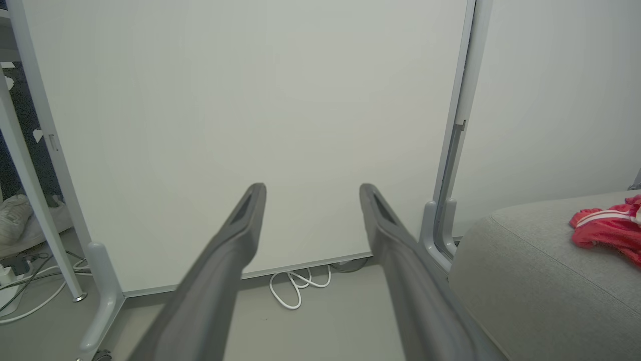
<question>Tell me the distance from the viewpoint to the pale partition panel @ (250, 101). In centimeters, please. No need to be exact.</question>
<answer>Approximately 56 cm.</answer>
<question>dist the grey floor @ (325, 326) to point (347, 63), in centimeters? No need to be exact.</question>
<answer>roughly 68 cm</answer>
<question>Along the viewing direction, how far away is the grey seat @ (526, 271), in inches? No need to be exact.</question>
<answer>Somewhere near 17 in.</answer>
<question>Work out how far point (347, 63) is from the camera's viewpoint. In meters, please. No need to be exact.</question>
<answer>Point (347, 63) sits about 0.59 m away.</answer>
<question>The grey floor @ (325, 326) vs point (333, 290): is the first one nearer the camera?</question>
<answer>yes</answer>
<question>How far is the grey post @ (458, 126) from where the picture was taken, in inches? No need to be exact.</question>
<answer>Maybe 29 in.</answer>
